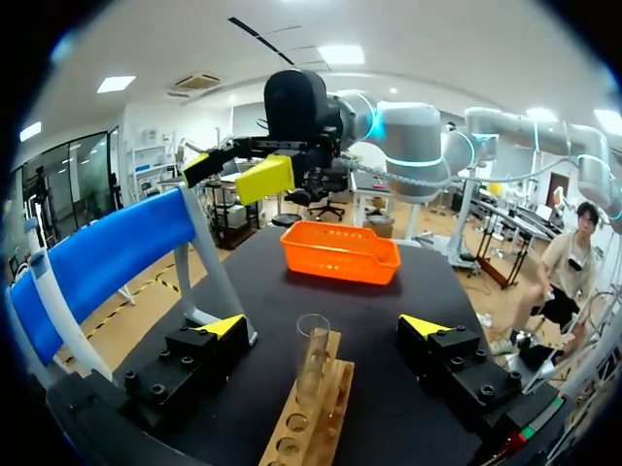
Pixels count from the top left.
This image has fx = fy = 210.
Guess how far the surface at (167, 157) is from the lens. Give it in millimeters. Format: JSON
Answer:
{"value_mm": 3471}
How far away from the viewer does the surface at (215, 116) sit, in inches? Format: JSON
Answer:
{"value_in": 181.6}
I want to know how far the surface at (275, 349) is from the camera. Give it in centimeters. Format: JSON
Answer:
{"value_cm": 31.3}
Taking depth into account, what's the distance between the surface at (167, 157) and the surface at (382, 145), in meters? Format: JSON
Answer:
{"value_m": 5.135}
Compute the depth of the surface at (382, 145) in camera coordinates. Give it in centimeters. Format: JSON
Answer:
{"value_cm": 31.0}
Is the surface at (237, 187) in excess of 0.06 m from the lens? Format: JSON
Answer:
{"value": true}
